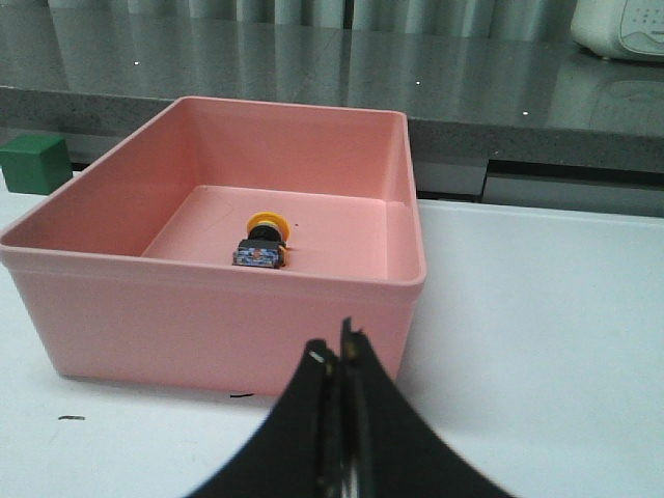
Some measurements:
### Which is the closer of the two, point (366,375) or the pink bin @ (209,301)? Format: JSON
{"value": "point (366,375)"}

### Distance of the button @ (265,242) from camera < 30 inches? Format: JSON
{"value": true}

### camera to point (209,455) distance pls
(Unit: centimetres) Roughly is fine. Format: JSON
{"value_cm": 29}

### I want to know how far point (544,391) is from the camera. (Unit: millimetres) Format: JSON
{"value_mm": 349}

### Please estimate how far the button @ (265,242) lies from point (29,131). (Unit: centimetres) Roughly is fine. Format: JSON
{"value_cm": 36}

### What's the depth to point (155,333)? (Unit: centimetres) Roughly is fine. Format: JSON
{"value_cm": 31}

